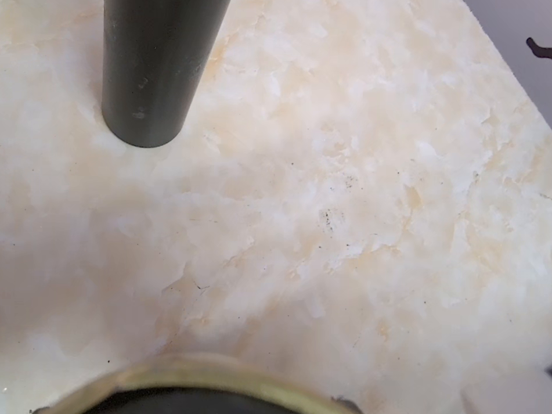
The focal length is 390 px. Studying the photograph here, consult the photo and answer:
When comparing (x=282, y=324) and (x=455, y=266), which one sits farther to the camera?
(x=455, y=266)

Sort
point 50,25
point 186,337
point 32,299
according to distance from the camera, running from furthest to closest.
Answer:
point 50,25 > point 186,337 > point 32,299

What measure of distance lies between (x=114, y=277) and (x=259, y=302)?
105mm

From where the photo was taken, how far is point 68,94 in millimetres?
266

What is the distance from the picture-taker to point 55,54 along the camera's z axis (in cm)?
27.1

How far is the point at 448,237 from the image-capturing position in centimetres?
38.2

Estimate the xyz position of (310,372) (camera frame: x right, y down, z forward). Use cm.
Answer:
(2.1, 10.9, 28.6)

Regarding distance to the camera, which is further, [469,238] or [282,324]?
[469,238]

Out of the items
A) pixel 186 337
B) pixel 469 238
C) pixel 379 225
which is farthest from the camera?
pixel 469 238

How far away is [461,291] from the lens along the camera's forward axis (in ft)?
1.207

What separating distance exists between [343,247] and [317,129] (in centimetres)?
9.9

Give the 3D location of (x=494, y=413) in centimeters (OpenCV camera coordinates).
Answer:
(5.2, 4.8, 11.0)

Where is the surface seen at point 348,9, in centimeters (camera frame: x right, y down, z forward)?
(6.8, -18.8, 42.5)

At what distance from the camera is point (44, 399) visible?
20.4 cm

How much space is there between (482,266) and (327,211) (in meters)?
0.149

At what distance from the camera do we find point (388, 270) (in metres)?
0.343

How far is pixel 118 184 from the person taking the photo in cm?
26.4

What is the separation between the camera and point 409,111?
41.3cm

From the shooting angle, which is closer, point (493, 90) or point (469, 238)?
point (469, 238)

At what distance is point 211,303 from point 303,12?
0.281 meters

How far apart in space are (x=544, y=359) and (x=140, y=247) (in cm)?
34.6

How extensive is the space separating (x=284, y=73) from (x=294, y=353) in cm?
22.4

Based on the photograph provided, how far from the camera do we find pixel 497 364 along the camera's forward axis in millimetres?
359
